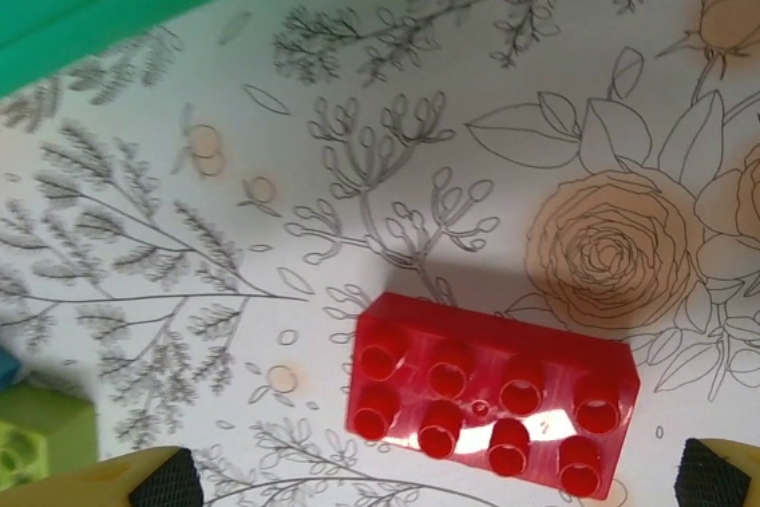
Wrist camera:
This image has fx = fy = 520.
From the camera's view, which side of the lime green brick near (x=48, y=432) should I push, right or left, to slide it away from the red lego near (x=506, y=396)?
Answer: Right.
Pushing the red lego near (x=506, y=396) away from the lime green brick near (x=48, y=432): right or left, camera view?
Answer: Right.
